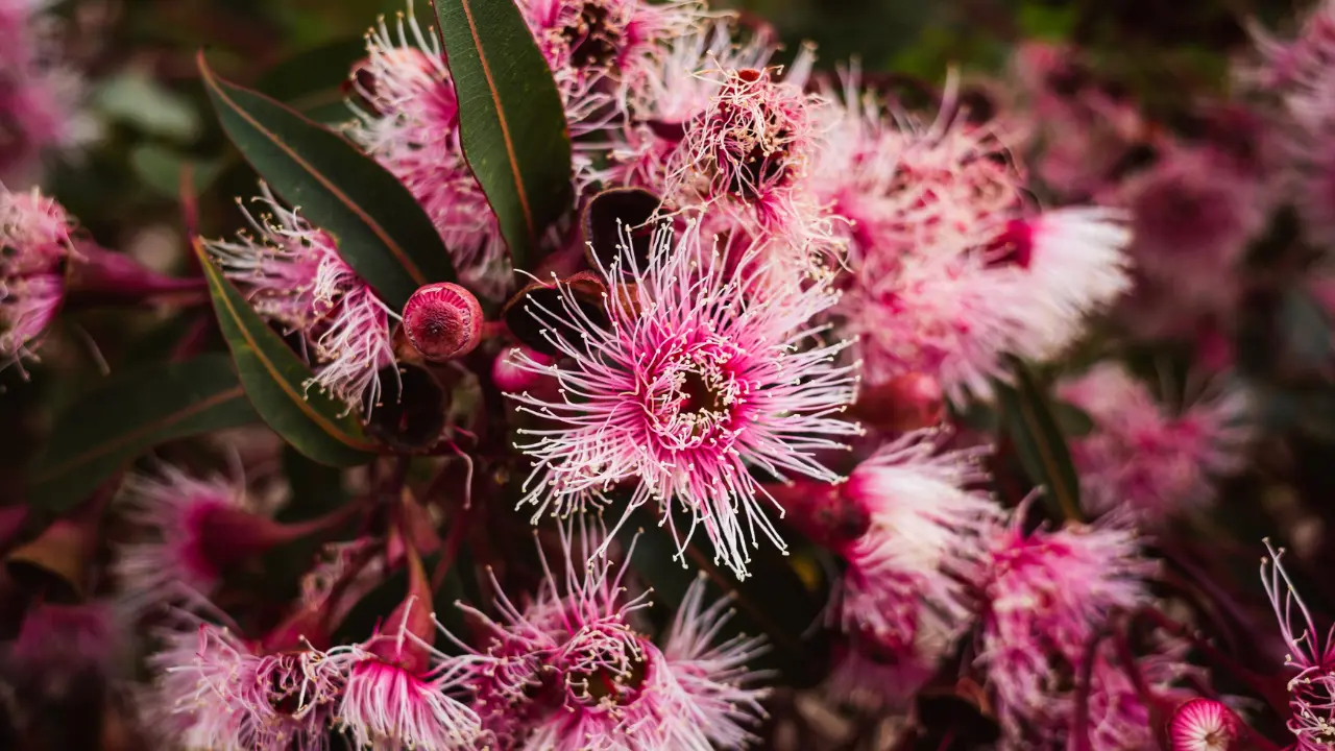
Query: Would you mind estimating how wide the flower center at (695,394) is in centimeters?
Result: About 1.2 cm, judging by the image.
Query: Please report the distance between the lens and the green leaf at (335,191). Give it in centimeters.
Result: The depth is 16.6 cm.
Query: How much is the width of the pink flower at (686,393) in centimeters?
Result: Best guess: 4.0 cm.
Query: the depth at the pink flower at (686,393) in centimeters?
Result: Around 15.5 cm.
